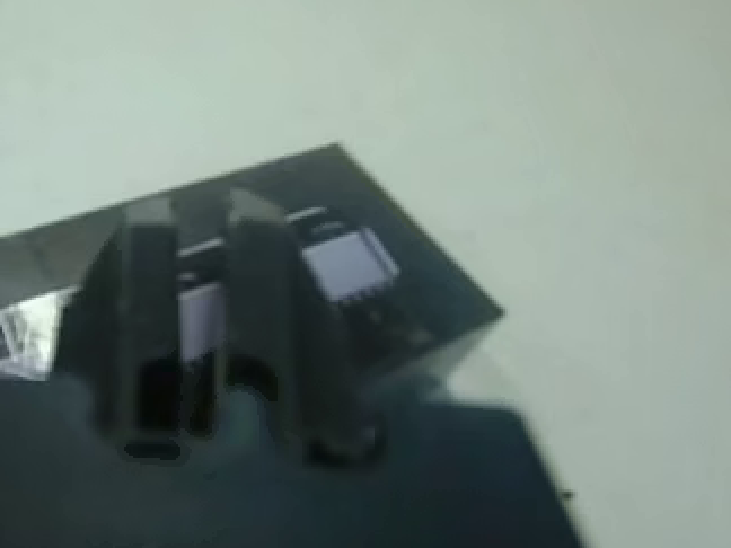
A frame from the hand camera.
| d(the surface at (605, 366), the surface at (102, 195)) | 12.8 centimetres |
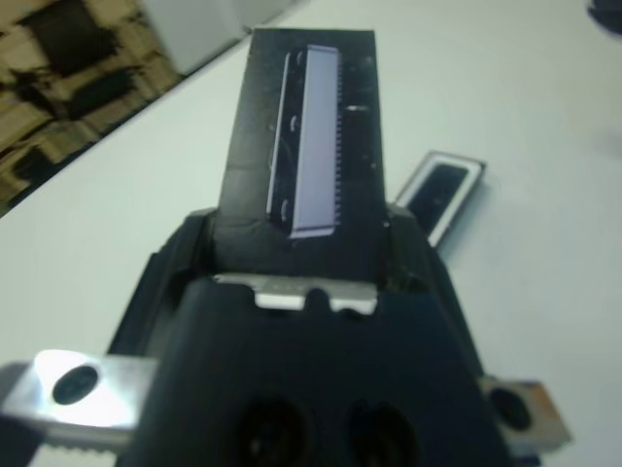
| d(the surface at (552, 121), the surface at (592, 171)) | 7.5 centimetres |
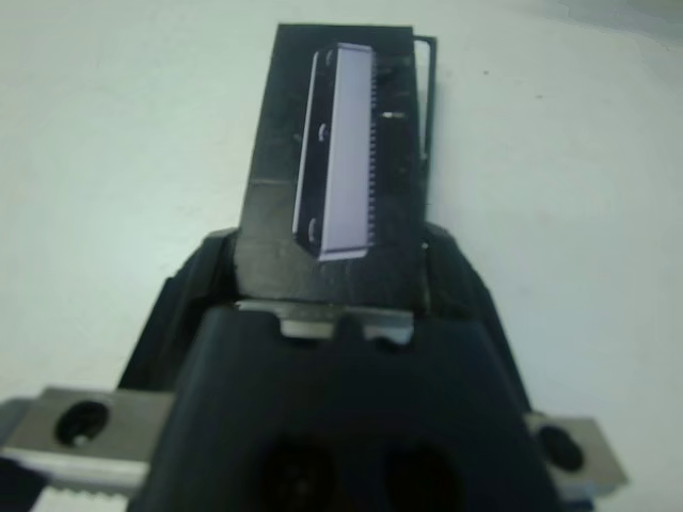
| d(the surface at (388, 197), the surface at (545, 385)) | 9.0 centimetres |
